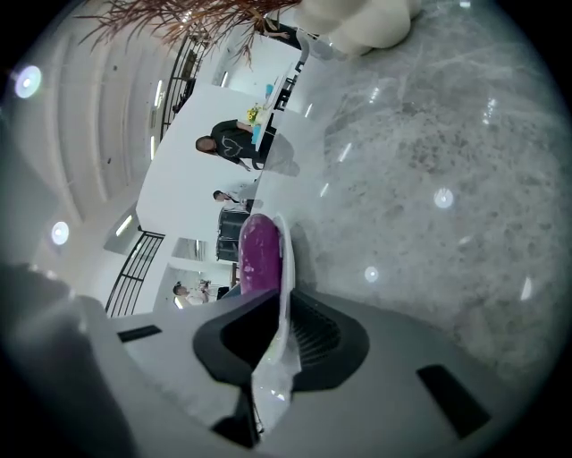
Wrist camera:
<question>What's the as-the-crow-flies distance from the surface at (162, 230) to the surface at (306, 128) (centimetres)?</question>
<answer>466.3 centimetres</answer>
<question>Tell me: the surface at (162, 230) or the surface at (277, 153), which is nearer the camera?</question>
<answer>the surface at (277, 153)</answer>
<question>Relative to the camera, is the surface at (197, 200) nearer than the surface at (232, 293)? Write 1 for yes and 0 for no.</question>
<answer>0</answer>
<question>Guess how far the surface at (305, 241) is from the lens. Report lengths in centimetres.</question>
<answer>13.7 centimetres</answer>
